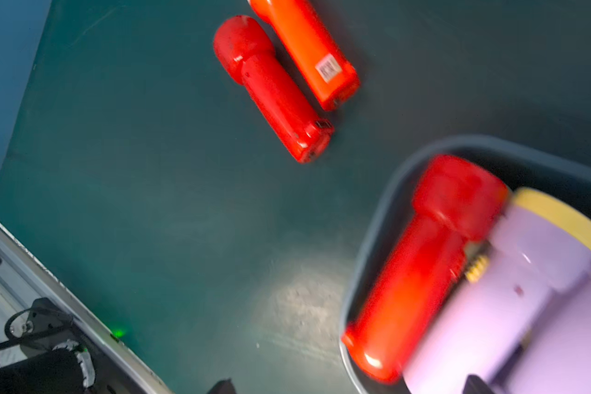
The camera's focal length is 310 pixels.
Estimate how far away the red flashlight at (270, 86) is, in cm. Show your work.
Real size ≈ 12.4 cm
Edge pixels: (224, 22), (319, 154)
Size in pixels = √((319 - 224)² + (154 - 22)²) = 163 px
Distance from the camera = focal length · real size / size in pixels = 310 · 12.4 / 163 = 23.6 cm
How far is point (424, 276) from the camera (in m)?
0.171
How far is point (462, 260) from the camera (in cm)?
17.1
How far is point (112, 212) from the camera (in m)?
0.346
